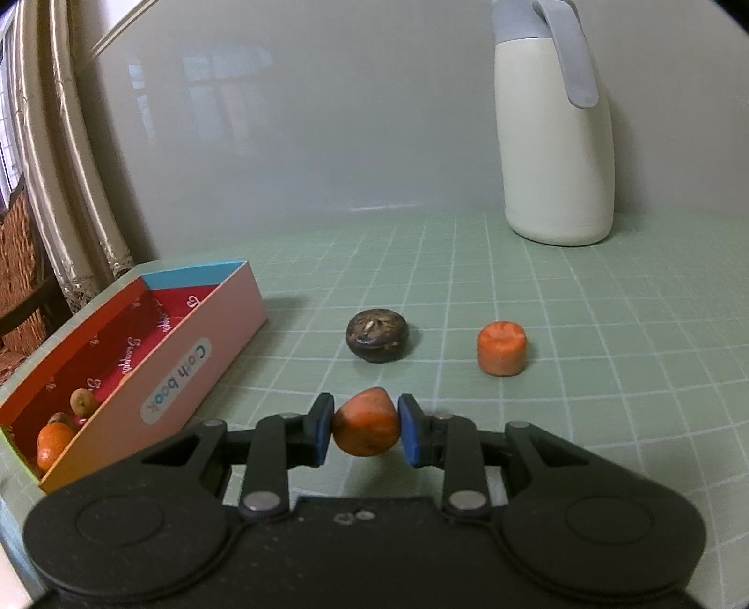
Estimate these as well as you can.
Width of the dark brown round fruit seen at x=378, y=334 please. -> 4.2 centimeters.
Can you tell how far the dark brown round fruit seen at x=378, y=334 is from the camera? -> 22.1 centimeters.
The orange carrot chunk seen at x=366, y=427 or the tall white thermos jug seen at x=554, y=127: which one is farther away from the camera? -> The tall white thermos jug.
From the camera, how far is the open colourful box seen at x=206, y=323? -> 23.4 centimeters.
